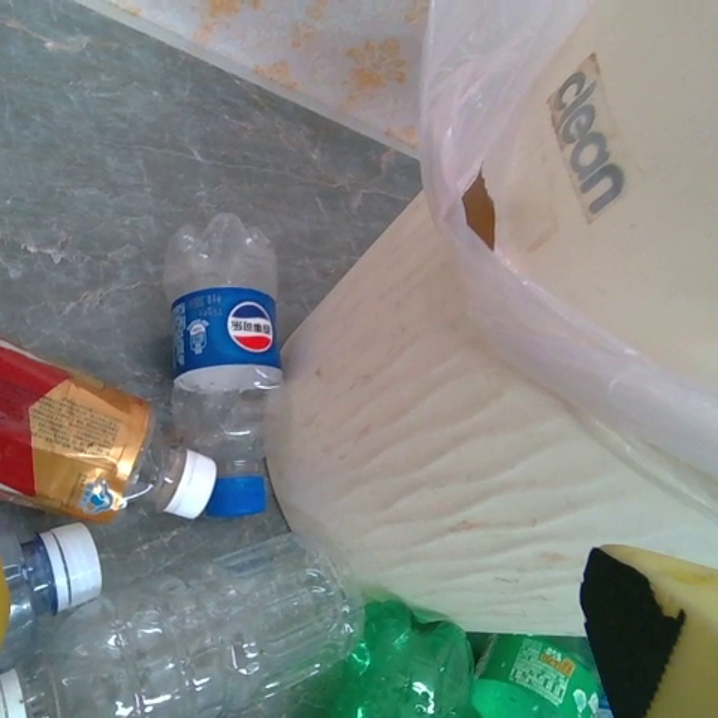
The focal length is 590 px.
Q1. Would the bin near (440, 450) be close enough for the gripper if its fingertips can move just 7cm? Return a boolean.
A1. false

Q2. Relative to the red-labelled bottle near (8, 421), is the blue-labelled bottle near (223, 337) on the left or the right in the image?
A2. right

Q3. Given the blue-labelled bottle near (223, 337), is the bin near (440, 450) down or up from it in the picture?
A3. down

